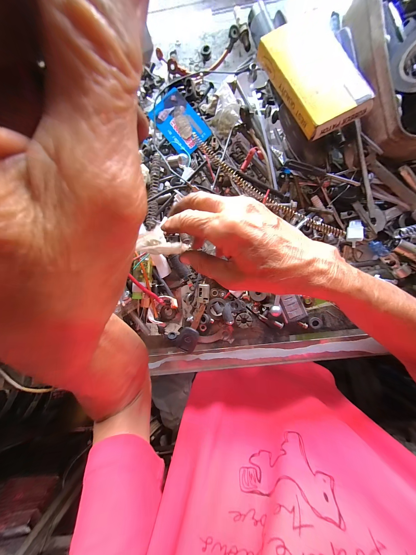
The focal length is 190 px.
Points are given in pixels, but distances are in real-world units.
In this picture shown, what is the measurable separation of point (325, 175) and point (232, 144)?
138 mm

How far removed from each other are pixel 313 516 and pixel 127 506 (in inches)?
6.32

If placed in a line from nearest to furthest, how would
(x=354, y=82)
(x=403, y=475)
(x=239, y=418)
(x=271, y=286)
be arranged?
1. (x=271, y=286)
2. (x=403, y=475)
3. (x=354, y=82)
4. (x=239, y=418)

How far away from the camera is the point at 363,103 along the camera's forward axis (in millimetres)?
207

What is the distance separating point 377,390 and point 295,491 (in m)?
1.000

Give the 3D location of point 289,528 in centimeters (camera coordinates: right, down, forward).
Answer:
(6.7, 20.7, 15.4)

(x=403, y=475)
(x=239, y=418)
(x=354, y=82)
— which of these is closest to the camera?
(x=403, y=475)

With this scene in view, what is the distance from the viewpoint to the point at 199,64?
28.3 centimetres

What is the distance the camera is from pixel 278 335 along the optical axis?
0.871 ft

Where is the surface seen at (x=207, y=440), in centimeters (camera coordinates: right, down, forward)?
(-0.1, 21.4, 24.5)

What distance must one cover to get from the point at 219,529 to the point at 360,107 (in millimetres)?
448

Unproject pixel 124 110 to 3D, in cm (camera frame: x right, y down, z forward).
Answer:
(-2.1, -4.1, 4.6)

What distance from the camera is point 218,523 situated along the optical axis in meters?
0.173

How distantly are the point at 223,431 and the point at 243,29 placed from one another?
568mm

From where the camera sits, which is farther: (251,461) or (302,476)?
(251,461)

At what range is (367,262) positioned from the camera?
25.9 centimetres

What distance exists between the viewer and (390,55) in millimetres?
211

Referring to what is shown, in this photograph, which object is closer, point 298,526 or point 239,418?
point 298,526

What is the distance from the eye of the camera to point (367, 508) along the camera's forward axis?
0.531 ft

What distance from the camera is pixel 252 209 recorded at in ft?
0.462

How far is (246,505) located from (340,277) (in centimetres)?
23.6

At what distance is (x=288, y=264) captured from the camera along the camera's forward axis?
0.451ft
